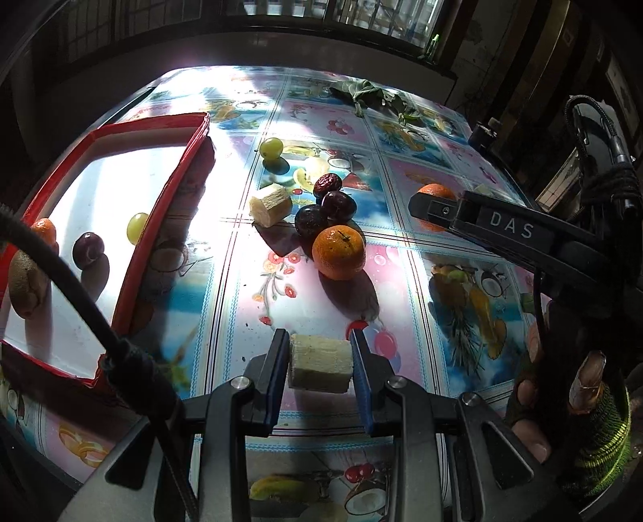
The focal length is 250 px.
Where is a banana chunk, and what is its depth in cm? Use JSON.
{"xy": [271, 203], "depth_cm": 17.1}
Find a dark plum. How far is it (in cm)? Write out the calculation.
Position in the image: (338, 205)
Endpoints: (323, 199), (354, 214)
Span in pixels = sqrt((354 - 323)^2 + (214 - 199)^2) = 34 px
True span: about 2.7 cm
Depth = focal length * true span / span in pixels = 250 * 2.7 / 34 = 19.9 cm
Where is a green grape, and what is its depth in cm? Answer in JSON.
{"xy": [271, 149], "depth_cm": 22.3}
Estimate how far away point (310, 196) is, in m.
0.217
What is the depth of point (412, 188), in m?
0.258
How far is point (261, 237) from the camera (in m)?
0.182
